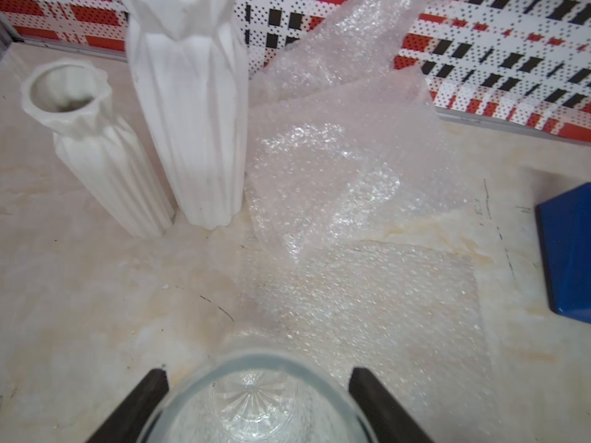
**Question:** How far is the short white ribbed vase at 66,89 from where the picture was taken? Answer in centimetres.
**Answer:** 17.8 cm

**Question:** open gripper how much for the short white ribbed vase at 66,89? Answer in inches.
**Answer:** 2.0 in

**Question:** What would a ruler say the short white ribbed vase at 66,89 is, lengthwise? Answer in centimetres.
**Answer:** 17.3 cm

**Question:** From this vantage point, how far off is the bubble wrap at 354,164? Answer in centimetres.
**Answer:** 29.8 cm

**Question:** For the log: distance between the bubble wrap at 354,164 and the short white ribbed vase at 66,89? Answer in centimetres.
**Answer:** 26.8 cm

